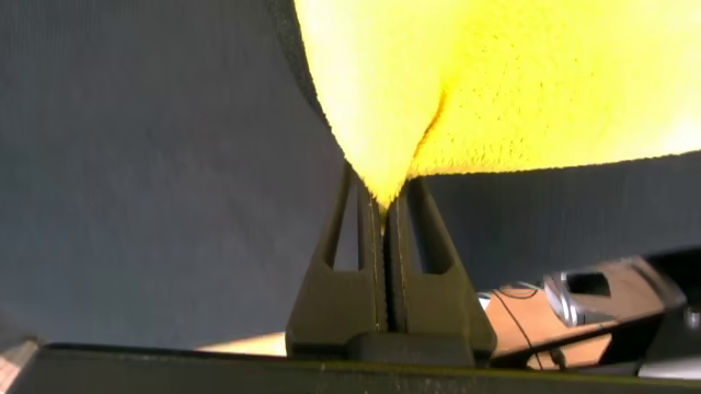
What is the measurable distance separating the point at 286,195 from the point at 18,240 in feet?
0.62

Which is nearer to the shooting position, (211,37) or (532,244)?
(211,37)

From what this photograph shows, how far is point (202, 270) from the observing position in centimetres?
24.8

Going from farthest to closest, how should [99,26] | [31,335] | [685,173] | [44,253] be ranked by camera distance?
[31,335]
[44,253]
[685,173]
[99,26]

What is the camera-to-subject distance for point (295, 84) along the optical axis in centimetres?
18.5

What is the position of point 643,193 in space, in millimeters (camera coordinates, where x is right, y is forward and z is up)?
(185, 216, 2)

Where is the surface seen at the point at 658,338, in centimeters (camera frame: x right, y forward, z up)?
(23.4, 26.0, -10.6)

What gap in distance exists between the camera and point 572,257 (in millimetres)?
243

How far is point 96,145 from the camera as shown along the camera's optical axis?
20.2cm

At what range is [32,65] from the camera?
18.1 cm

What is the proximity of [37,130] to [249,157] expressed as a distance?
0.12 m

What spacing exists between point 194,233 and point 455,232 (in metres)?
0.17

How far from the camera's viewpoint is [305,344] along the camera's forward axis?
0.247 feet

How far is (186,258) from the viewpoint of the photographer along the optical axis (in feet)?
0.80

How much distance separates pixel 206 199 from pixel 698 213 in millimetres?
311

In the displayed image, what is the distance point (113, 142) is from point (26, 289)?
0.506ft

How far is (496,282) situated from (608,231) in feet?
0.26

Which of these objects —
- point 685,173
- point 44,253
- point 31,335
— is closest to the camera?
point 685,173

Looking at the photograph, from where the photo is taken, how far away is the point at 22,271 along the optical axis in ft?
0.82

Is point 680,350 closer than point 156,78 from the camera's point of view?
No

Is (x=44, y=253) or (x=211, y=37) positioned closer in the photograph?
(x=211, y=37)

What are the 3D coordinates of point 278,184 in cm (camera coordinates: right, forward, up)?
(-3.9, 21.4, 0.7)

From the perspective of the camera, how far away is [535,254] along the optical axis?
0.24 m
